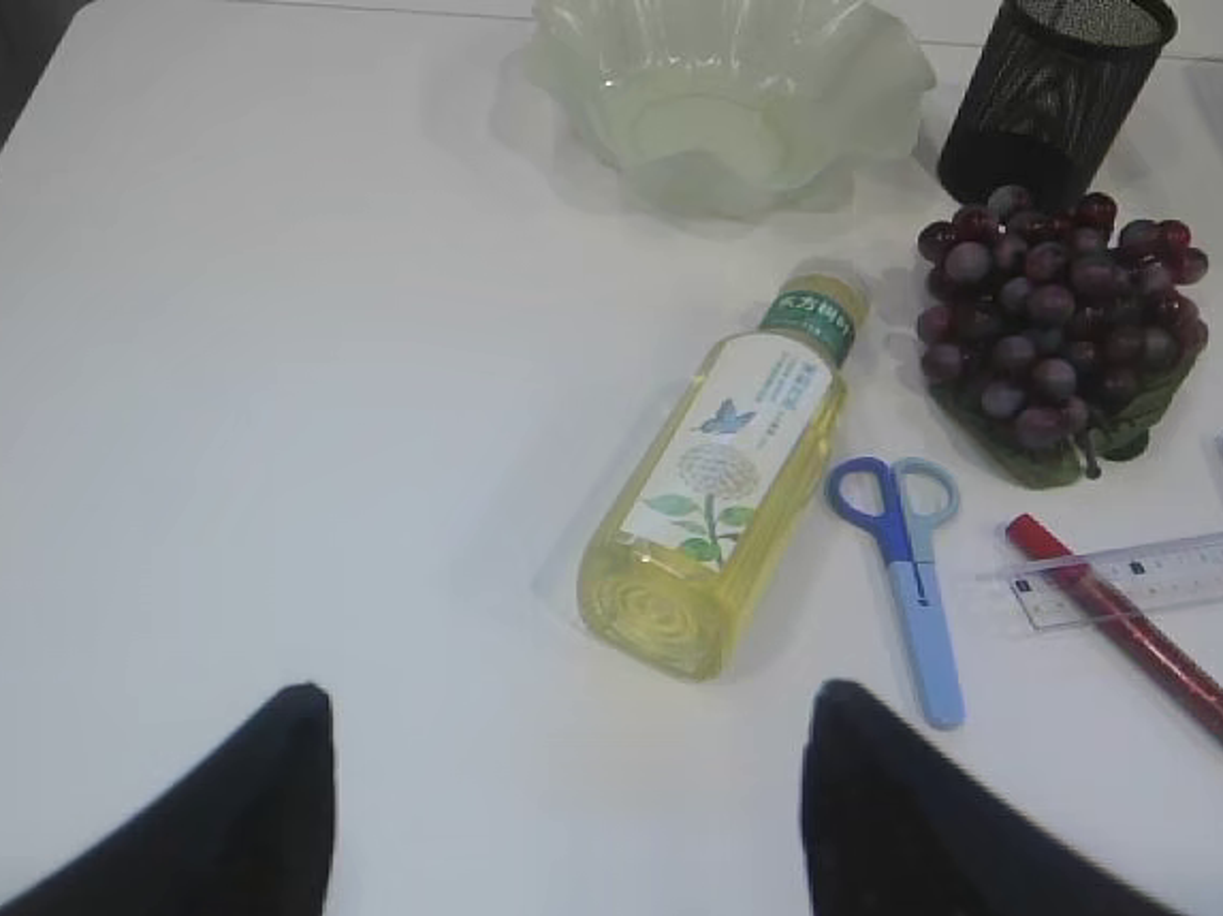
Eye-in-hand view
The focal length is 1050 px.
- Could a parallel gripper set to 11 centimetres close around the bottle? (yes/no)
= Yes.
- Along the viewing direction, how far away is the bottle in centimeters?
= 36.9
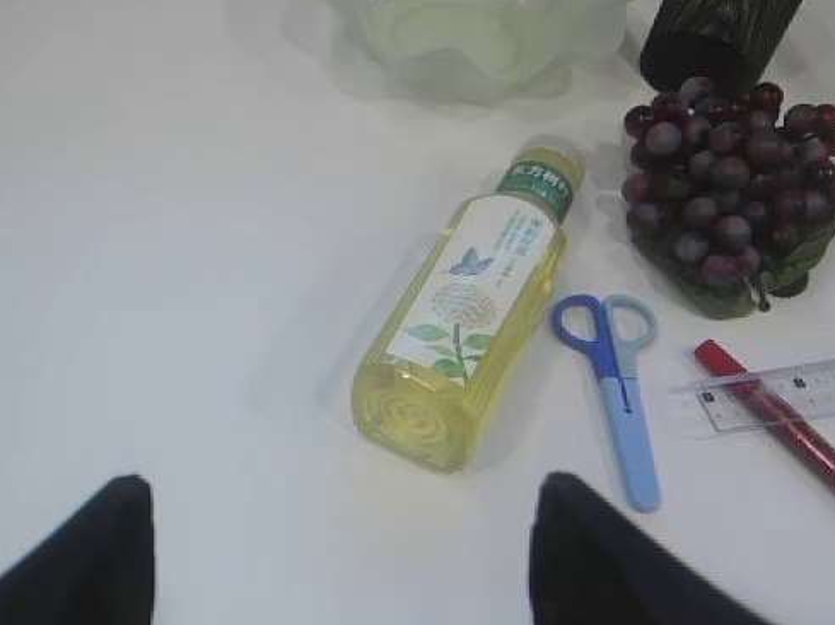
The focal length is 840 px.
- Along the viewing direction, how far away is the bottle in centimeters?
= 36.8
